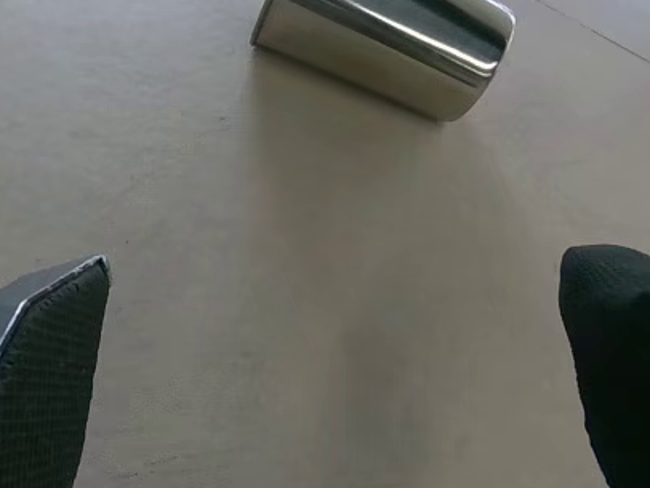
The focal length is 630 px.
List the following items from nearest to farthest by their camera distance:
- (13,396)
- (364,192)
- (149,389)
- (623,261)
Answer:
(13,396) → (623,261) → (149,389) → (364,192)

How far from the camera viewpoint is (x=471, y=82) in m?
0.23

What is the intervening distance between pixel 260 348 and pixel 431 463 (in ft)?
0.15

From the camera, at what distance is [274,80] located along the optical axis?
0.684 ft

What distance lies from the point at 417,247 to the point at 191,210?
0.213 feet

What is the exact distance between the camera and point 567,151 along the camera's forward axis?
0.25 meters

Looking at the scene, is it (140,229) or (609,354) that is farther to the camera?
(140,229)

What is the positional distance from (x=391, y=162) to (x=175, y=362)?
0.329 ft

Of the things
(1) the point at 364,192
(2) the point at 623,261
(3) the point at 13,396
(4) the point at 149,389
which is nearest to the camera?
(3) the point at 13,396

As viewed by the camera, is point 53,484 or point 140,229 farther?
point 140,229

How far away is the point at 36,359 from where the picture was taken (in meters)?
0.07

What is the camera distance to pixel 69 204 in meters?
0.15

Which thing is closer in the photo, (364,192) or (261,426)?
(261,426)

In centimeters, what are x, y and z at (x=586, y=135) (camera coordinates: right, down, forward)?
(10.4, -4.3, 26.0)

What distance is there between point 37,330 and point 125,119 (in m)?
0.12

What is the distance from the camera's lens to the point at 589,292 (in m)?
0.09

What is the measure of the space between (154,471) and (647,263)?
0.10 m

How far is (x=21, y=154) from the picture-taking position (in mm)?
154

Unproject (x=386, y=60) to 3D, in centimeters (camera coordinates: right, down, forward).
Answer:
(2.1, -6.2, 21.8)

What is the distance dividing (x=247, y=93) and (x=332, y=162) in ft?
0.12

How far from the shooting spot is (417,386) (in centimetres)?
15.6

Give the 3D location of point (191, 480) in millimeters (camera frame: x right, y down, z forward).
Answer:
(-27, 48, 128)

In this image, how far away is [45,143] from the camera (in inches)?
6.26
